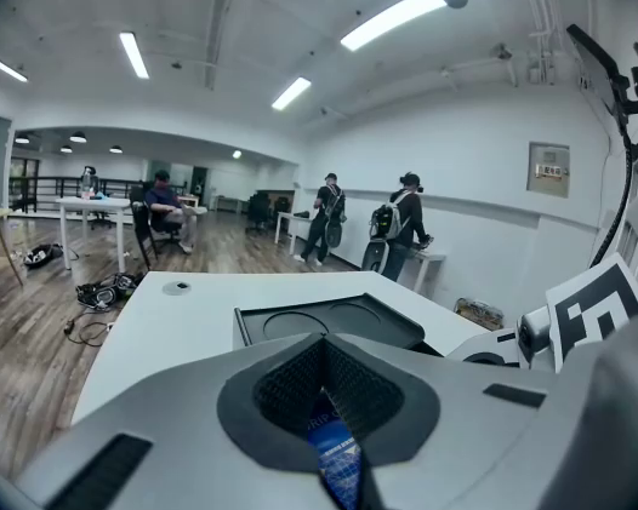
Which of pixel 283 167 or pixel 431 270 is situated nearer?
pixel 431 270

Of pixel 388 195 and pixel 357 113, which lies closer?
pixel 388 195

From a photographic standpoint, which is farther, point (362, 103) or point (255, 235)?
point (255, 235)

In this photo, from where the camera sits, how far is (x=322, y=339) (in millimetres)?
102

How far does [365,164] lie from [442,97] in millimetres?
1631

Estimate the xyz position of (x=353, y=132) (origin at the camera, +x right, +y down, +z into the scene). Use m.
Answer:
(0.685, -2.419, 3.156)

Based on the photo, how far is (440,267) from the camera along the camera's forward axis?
2.093 metres

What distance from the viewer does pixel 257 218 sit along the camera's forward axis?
180.83 inches

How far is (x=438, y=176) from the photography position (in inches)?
79.50

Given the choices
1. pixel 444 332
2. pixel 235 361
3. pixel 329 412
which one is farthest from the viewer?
pixel 444 332

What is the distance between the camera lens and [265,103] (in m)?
3.253

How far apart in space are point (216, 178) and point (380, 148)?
4300 millimetres

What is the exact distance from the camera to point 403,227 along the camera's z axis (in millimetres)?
1840

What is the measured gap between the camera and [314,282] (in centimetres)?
55.1

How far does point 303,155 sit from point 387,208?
11.563 ft

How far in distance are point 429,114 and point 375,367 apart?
3192mm

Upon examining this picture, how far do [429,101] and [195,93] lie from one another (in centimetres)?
437.1

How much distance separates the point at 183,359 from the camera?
0.201 meters

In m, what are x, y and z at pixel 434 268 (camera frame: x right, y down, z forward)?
(1.504, 0.187, 2.155)

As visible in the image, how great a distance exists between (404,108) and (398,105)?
0.485 feet

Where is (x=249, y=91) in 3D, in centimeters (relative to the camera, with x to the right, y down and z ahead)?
(-146.2, -338.4, 285.6)

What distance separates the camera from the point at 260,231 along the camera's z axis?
4.786 meters

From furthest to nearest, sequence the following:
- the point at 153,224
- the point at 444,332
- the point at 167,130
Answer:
the point at 167,130
the point at 153,224
the point at 444,332
